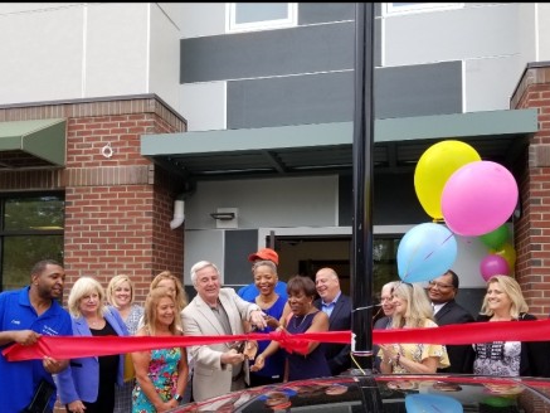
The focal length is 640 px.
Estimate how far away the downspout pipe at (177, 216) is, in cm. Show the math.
Opposite edges: (181, 199), (174, 229)
Real span ≈ 39.1 cm
Span in the image = √((181 − 174)² + (229 − 199)²) = 31 px
Depth = focal length × real span / span in the image = 640 × 39.1 / 31 = 807.2 cm
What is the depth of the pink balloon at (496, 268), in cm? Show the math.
Opposite edges: (479, 272), (508, 263)
Real span ≈ 32.7 cm
Span in the image = √((508 − 479)² + (272 − 263)²) = 30 px
Depth = focal length × real span / span in the image = 640 × 32.7 / 30 = 697.6 cm
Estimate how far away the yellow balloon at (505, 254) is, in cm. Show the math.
Opposite edges: (493, 250), (513, 271)
Real span ≈ 32.4 cm
Span in the image = √((513 − 493)² + (271 − 250)²) = 29 px
Depth = focal length × real span / span in the image = 640 × 32.4 / 29 = 715.0 cm
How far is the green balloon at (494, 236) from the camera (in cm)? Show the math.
Opposite edges: (481, 242), (509, 228)
Real span ≈ 34.9 cm
Span in the image = √((509 − 481)² + (242 − 228)²) = 31 px
Depth = focal length × real span / span in the image = 640 × 34.9 / 31 = 720.5 cm
